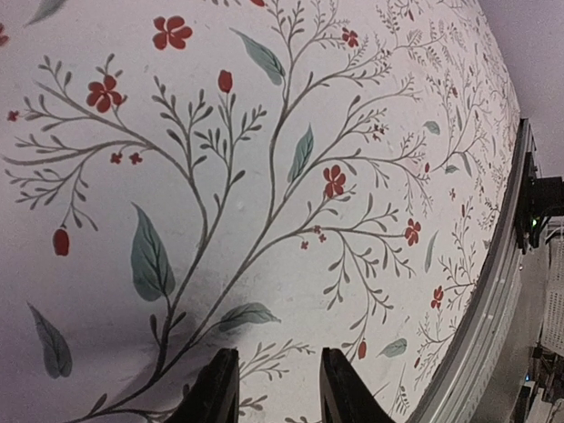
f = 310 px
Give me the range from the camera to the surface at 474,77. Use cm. 28.1
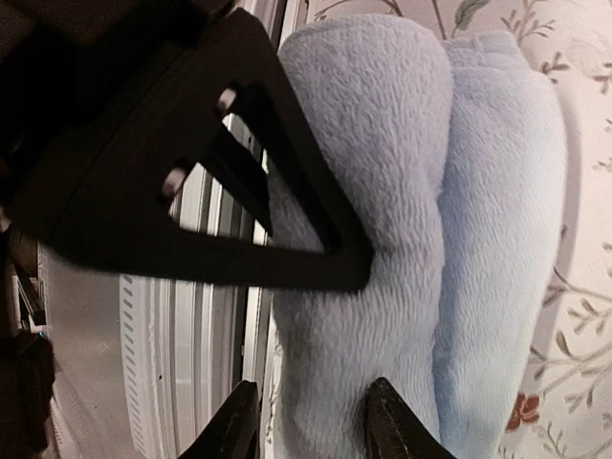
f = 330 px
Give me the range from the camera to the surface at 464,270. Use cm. 9.7
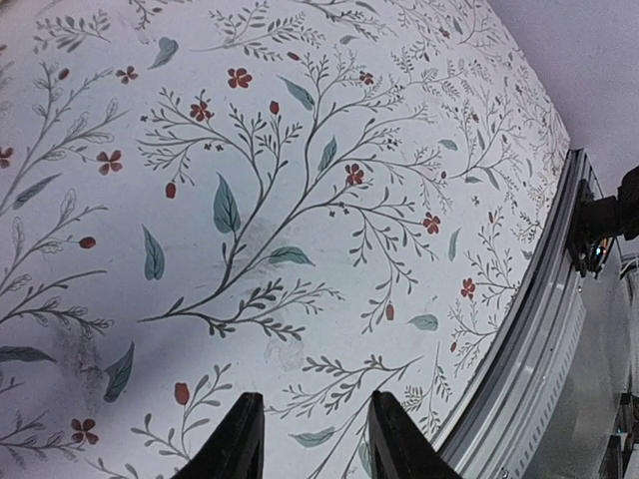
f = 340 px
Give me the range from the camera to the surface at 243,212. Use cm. 17.7
